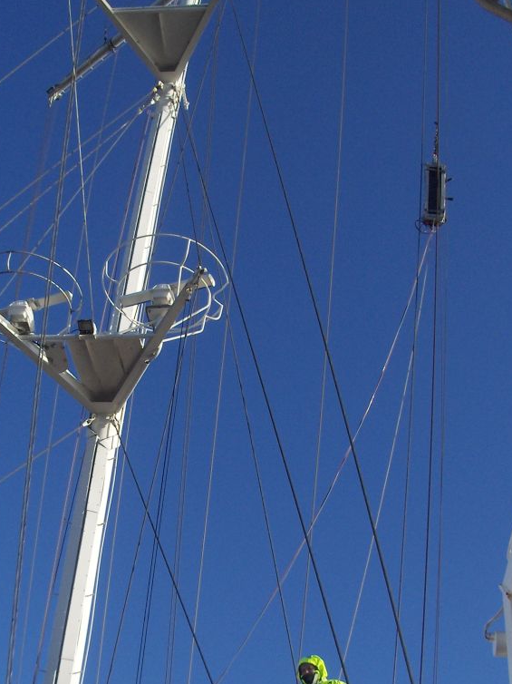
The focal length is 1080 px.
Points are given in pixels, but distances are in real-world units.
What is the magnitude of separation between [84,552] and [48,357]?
2.50m

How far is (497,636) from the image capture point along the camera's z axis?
689 centimetres

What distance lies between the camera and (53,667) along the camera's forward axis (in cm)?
1145

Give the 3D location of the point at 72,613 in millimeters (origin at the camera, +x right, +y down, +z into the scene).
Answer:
(-2038, 3005, 11755)

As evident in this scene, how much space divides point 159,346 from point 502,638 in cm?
688

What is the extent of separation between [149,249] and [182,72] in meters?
3.17

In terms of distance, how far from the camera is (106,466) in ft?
42.4

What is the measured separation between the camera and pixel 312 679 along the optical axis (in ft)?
35.1

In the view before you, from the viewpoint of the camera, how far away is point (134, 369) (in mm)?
13119

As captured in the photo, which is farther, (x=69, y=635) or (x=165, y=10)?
(x=165, y=10)

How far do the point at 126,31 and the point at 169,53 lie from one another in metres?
0.70

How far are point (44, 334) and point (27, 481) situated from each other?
5.68ft

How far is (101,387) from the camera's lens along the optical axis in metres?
13.4

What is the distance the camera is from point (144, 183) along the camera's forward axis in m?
15.0

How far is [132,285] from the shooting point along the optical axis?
45.9ft

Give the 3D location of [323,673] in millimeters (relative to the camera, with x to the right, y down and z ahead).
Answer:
(680, 3345, 10762)

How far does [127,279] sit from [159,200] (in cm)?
147

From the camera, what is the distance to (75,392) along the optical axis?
1331 cm

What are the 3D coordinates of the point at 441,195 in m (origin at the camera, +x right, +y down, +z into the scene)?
(2.59, -2.03, 15.37)
